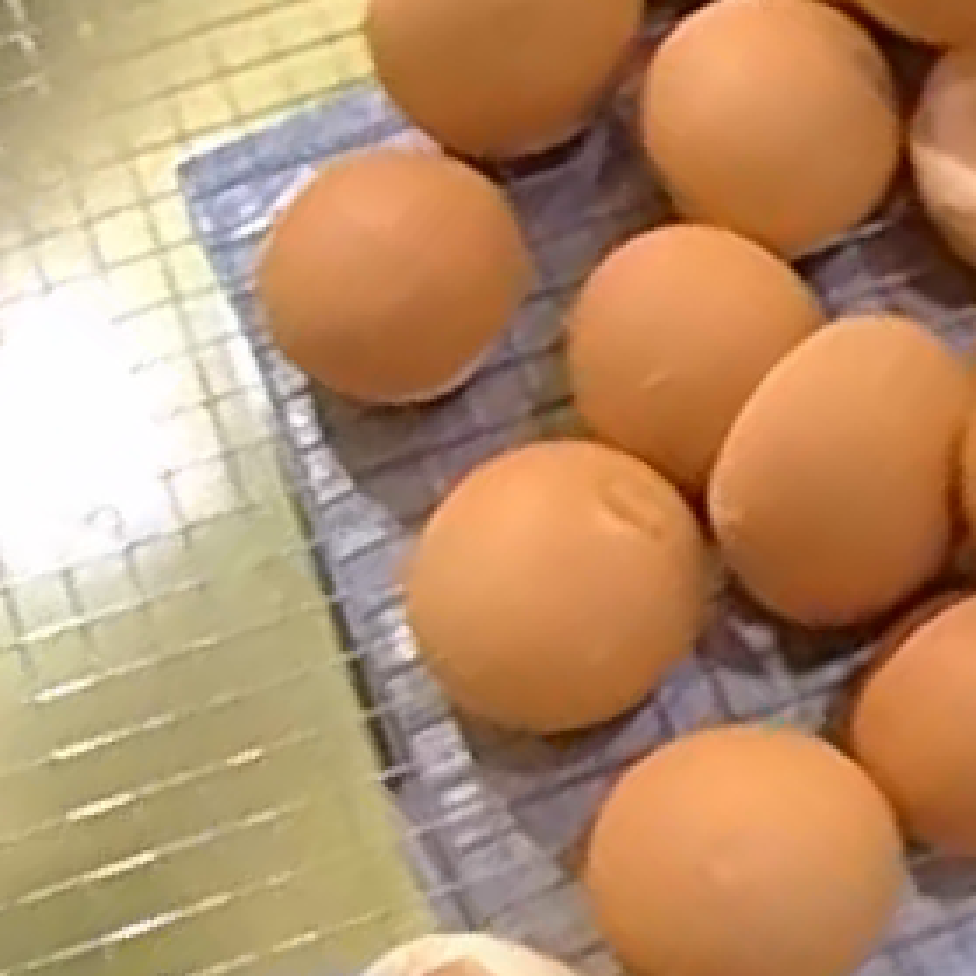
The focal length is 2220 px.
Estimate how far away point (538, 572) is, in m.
0.603
